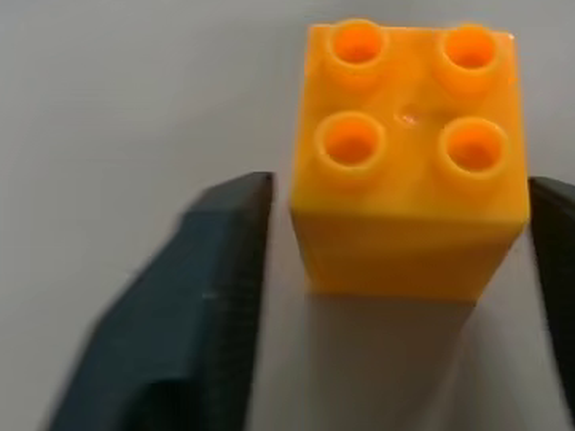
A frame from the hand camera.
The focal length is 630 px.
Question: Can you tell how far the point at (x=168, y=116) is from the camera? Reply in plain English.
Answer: Close to 133 mm.

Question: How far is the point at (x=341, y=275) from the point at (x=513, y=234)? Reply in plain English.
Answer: I get 31 mm.

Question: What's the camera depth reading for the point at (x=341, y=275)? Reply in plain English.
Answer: About 105 mm from the camera.

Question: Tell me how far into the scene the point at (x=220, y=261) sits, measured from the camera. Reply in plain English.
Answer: Roughly 75 mm from the viewpoint.

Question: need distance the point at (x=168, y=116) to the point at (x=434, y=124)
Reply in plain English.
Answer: The distance is about 65 mm.

